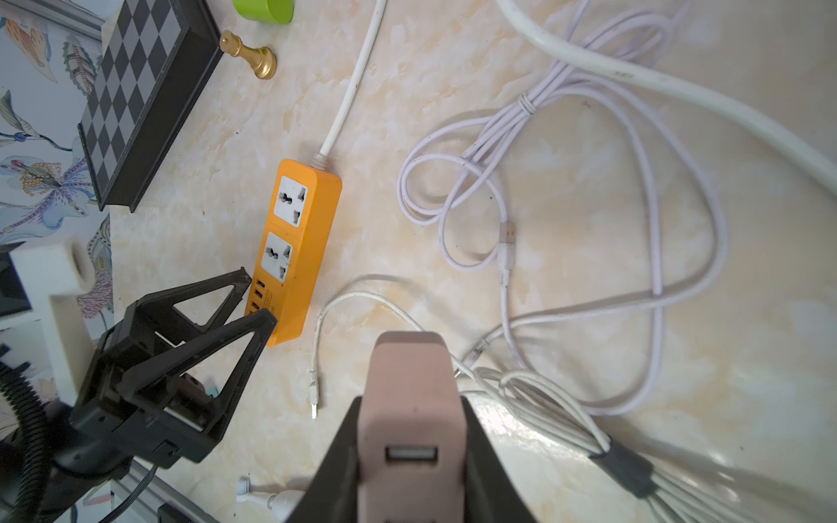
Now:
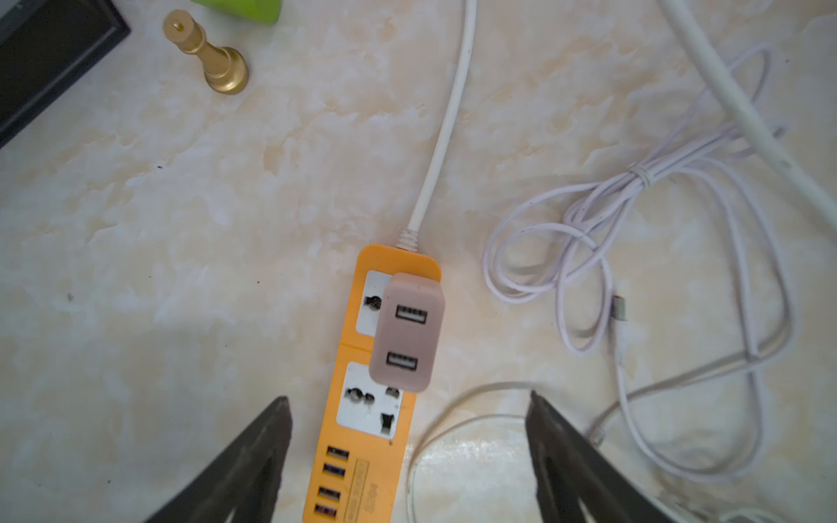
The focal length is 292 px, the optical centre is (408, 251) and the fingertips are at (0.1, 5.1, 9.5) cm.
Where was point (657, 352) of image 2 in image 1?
[550, 281]
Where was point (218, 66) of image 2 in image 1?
[254, 61]
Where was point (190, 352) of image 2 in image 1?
[247, 248]
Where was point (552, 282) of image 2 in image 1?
[447, 206]
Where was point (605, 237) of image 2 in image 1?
[488, 163]
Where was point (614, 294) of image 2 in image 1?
[509, 221]
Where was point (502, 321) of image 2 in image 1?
[418, 241]
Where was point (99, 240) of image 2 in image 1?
[214, 180]
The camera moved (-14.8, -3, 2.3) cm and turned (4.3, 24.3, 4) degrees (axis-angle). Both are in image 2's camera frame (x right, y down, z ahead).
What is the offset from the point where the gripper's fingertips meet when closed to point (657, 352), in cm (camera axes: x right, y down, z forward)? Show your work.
Match in image 1: (550, 281)
Lens distortion: small
Corrected for the turn = (550, 281) rotated by (-4.3, -24.3, -4) degrees = (419, 294)
Shift in x = 419 - 657 = -238 px
Pixels from centre = 419 - 408 = 11 px
Depth = (focal length * move right - pixels from centre * move ahead) / shift = (292 * (-14.8) - 11 * 2.3) / (-238) = (-4321.6 - 25.3) / (-238) = -4346.9 / (-238) = 18.3 cm
Right of the camera ~ 15.6 cm
Down from the camera ~ 6.0 cm
From the fingertips = (right, down, depth) - fingertips = (15.6, 6.0, 18.3) - (0.1, 5.1, 9.5) = (15.5, 0.9, 8.8) cm
Would the fingertips close on that exact spot? no
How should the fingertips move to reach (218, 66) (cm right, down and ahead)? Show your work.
Match in image 1: (254, 61)
Lens distortion: small
Corrected for the turn = (254, 61) rotated by (-4.3, -24.3, -4) degrees = (30, 38)
Shift in x = 30 - 218 = -188 px
Pixels from centre = 30 - 408 = -378 px
Depth = (focal length * move right - pixels from centre * move ahead) / shift = (292 * (-14.8) - (-378) * 2.3) / (-188) = (-4321.6 - (-869.4)) / (-188) = -3452.2 / (-188) = 18.4 cm
Right of the camera ~ -12.0 cm
Down from the camera ~ -10.9 cm
From the fingertips = (right, down, depth) - fingertips = (-12.0, -10.9, 18.4) - (0.1, 5.1, 9.5) = (-12.1, -16.0, 8.9) cm
Would the fingertips close on that exact spot? no
